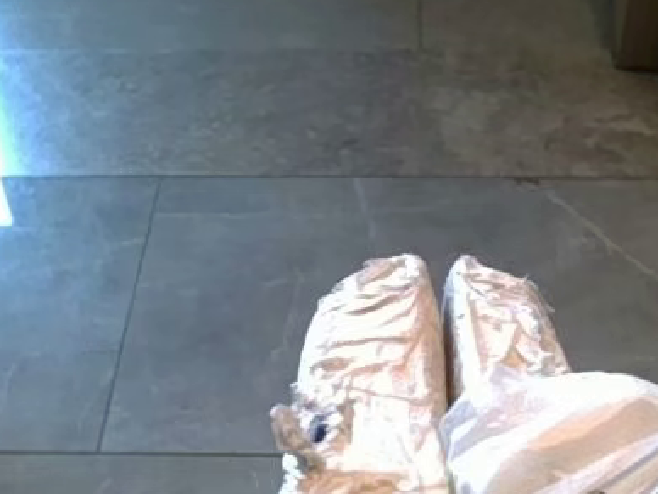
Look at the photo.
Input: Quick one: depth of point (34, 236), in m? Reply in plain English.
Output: From the lens, point (34, 236) is about 1.140 m away.
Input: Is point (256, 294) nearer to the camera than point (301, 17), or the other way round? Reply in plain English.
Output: In the comparison between point (301, 17) and point (256, 294), the closer to the camera is point (256, 294).
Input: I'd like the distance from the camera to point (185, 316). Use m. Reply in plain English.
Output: From where the picture was taken, point (185, 316) is about 1.048 m away.
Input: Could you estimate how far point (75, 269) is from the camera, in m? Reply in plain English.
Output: Point (75, 269) sits 1.103 m from the camera.
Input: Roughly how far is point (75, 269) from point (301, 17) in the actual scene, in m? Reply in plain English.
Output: The segment joining point (75, 269) and point (301, 17) has a length of 0.513 m.
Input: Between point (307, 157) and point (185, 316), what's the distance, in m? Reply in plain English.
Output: distance from point (307, 157) to point (185, 316) is roughly 0.268 m
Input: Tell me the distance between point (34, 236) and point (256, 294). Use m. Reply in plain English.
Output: Straight-line distance, point (34, 236) to point (256, 294): 0.252 m.
